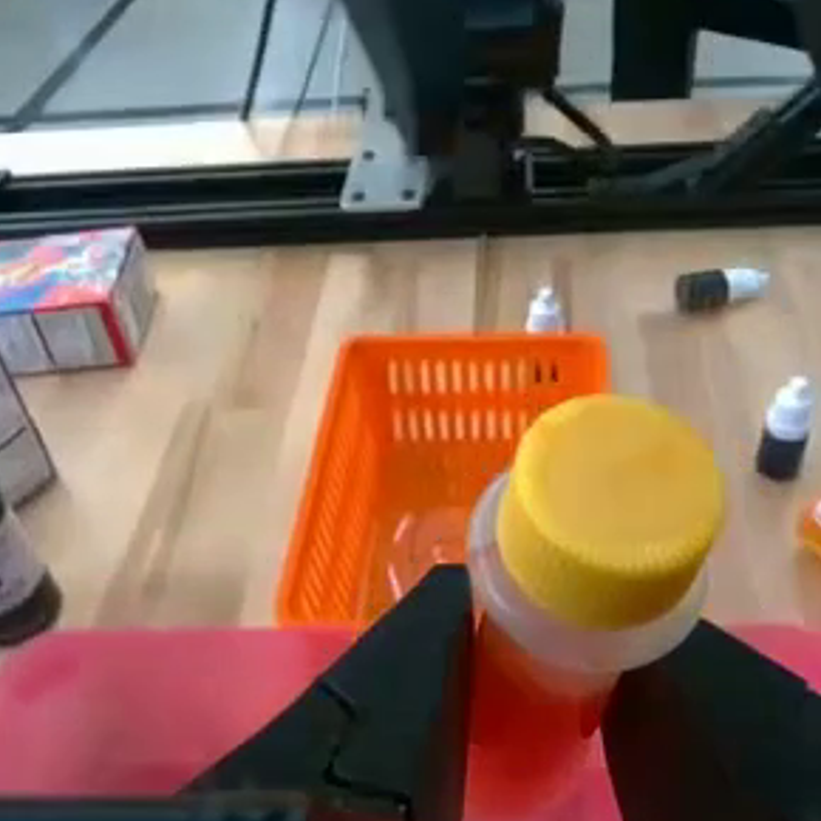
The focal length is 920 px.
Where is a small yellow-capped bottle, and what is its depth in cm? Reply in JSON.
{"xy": [601, 513], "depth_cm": 6.5}
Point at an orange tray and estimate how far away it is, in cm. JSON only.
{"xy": [437, 397], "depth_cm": 40.5}
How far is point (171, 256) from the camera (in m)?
0.567
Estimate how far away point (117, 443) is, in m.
0.446
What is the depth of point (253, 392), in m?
0.465
